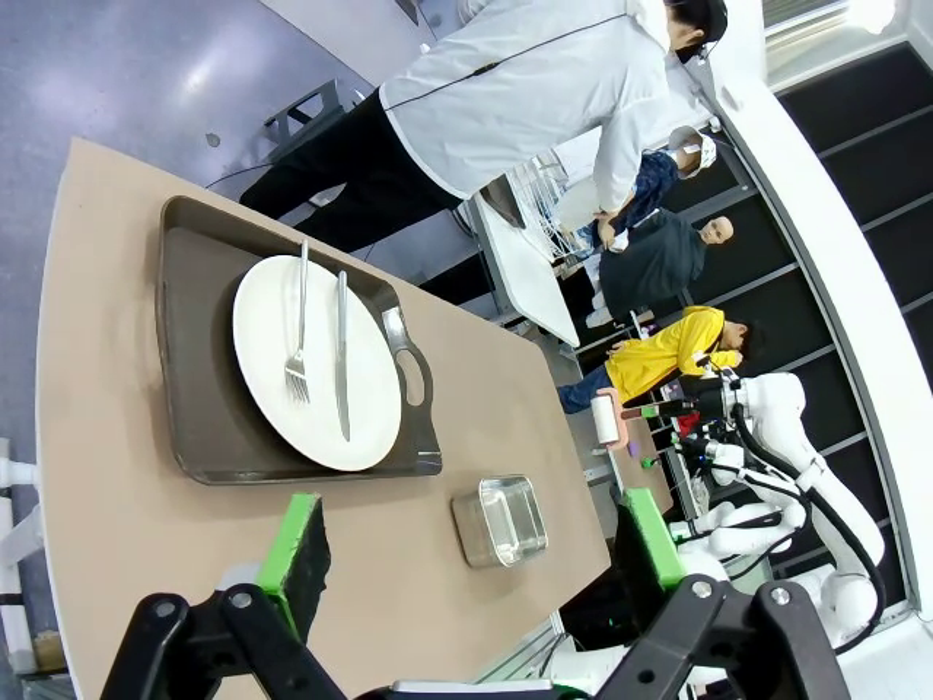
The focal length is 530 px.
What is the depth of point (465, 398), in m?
0.87
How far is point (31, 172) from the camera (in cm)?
105.7
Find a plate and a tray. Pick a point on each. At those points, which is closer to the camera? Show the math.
Plate: pixel (267, 295), depth: about 52.8 cm
Tray: pixel (225, 444), depth: about 43.4 cm
Compare the depths: 43.4 < 52.8
Answer: tray
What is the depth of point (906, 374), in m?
2.79
